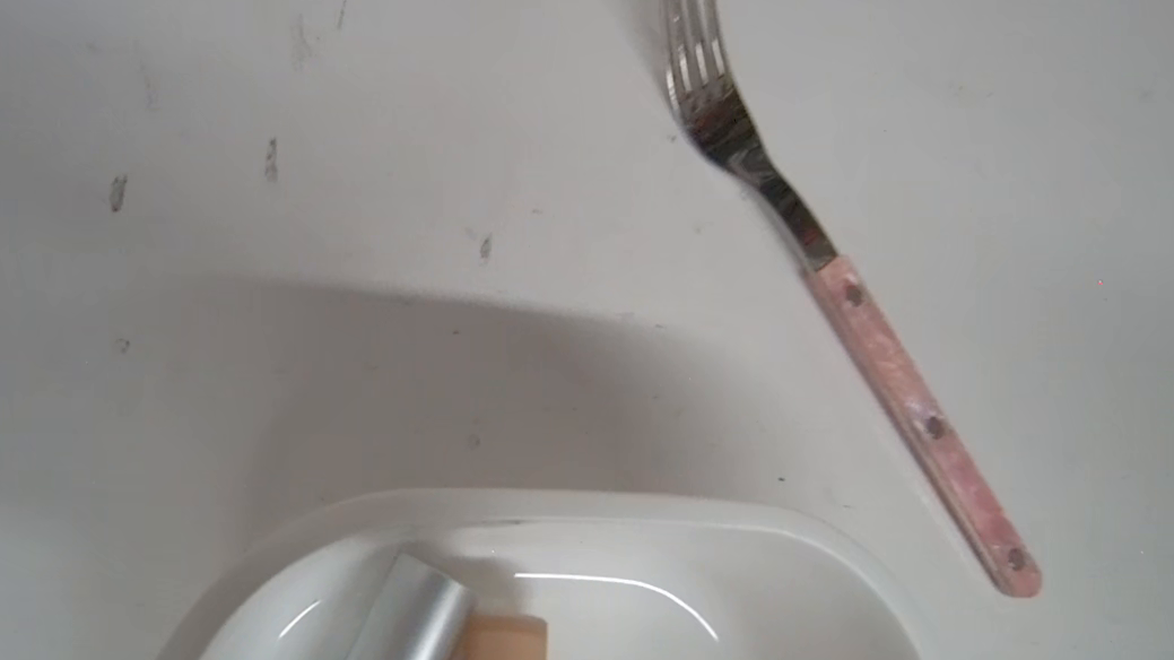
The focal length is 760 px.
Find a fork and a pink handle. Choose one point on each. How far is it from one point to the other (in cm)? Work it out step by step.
Fork: pixel (698, 66), depth ≈ 23.8 cm
Pink handle: pixel (849, 306), depth ≈ 23.4 cm
Difference across the image ≈ 8.4 cm
Depth difference = 23.8 - 23.4 = 0.4 cm
Straight-line distance = √(difference across the image² + depth difference²) = √(8.4² + 0.4²) = 8.4 cm
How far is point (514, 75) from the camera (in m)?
0.23
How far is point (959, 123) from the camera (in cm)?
27.0
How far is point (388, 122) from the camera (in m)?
0.22
